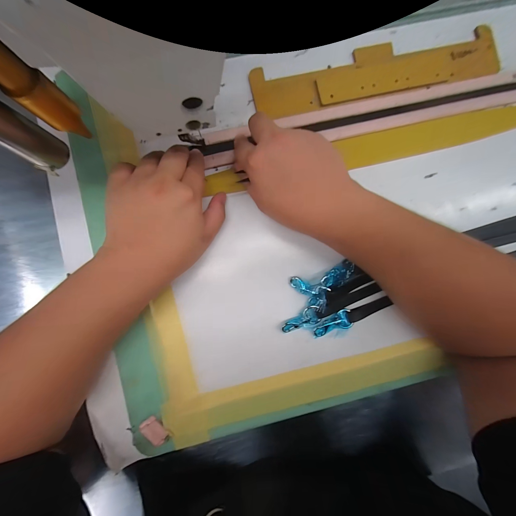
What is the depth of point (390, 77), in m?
0.272
